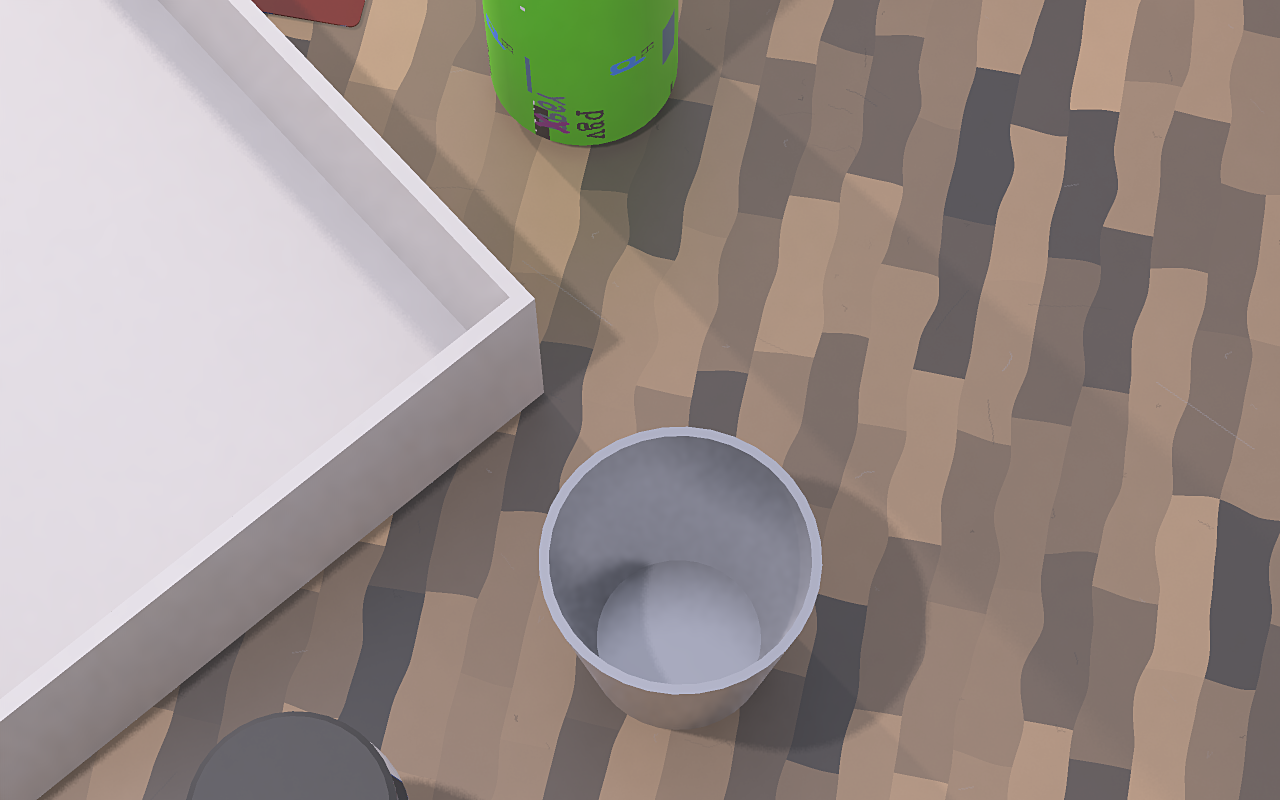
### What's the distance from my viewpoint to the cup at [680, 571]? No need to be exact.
926 mm

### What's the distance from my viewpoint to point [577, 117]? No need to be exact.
965 mm

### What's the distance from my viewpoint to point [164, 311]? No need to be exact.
964 mm

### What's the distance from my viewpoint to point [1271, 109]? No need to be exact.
994 mm

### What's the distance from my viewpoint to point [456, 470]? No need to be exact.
944 mm

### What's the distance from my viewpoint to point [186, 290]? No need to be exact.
967 mm

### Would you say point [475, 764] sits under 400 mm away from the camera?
no

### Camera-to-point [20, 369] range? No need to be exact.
956 mm

